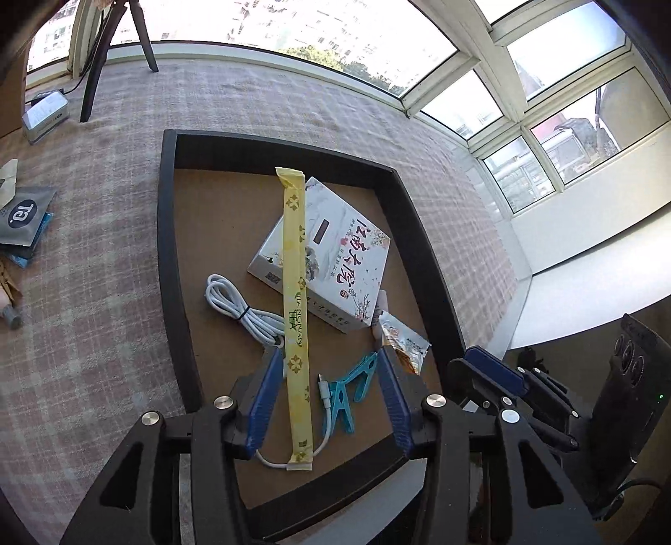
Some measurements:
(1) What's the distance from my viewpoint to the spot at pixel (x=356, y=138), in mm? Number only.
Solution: 431
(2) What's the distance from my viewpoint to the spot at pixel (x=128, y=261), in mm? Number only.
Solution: 166
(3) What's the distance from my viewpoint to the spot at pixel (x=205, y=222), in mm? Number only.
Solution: 216
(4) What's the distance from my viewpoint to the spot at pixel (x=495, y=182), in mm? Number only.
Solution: 1139
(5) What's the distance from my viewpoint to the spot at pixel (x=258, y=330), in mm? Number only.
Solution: 189
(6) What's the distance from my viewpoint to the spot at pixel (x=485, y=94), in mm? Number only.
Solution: 718
